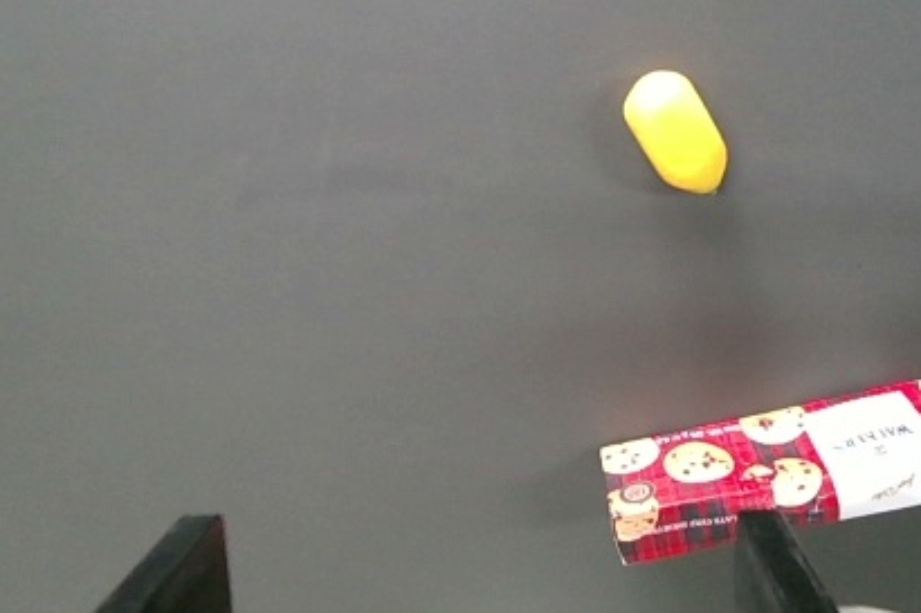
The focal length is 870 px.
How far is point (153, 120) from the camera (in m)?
0.585
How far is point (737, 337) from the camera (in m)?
0.617
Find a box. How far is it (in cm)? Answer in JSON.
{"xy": [791, 468], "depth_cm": 57.8}
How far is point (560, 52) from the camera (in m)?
0.572
